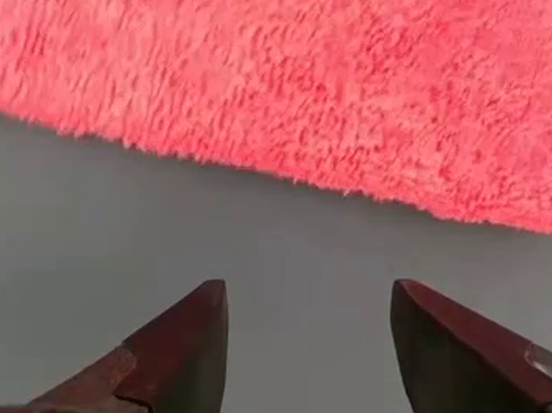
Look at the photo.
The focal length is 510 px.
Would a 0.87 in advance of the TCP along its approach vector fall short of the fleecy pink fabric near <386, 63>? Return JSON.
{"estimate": true}
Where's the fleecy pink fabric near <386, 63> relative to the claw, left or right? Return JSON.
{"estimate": "right"}
